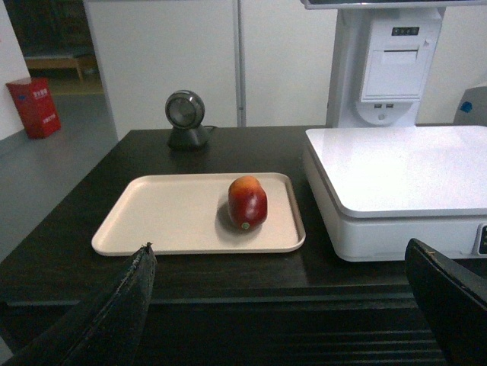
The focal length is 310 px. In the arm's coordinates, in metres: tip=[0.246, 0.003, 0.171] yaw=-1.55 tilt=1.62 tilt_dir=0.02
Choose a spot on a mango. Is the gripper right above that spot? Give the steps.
Mango: pixel (248, 203)
Going straight down, the gripper lands: below the picture
Offset right in the picture ≈ -0.011 m
Offset up in the picture ≈ 0.294 m
Picture right, in the arm's axes = (cos(yaw), sin(yaw)) = (cos(-1.55), sin(-1.55)) = (0.021, -1.000)
Picture up, in the arm's axes = (-sin(yaw), cos(yaw)) = (1.000, 0.021)
Move = offset right × picture right + offset up × picture up = -0.011 × (0.021, -1.000) + 0.294 × (1.000, 0.021) = (0.294, 0.017) m
Goal = tip + move = (0.246, 0.003) + (0.294, 0.017) = (0.540, 0.020) m
Distance to move = √(0.294² + 0.017²) = 0.294 m
Lined up (within 0.02 m)? 0.294 ≥ 0.02, so no
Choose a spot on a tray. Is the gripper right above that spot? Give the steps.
Tray: pixel (167, 213)
Going straight down, the gripper lands: below the picture
Offset right in the picture ≈ -0.144 m
Offset up in the picture ≈ 0.345 m
Picture right, in the arm's axes = (cos(yaw), sin(yaw)) = (cos(-1.55), sin(-1.55)) = (0.021, -1.000)
Picture up, in the arm's axes = (-sin(yaw), cos(yaw)) = (1.000, 0.021)
Move = offset right × picture right + offset up × picture up = -0.144 × (0.021, -1.000) + 0.345 × (1.000, 0.021) = (0.342, 0.151) m
Goal = tip + move = (0.246, 0.003) + (0.342, 0.151) = (0.588, 0.154) m
Distance to move = √(0.342² + 0.151²) = 0.374 m
Lined up (within 0.02 m)? 0.374 ≥ 0.02, so no
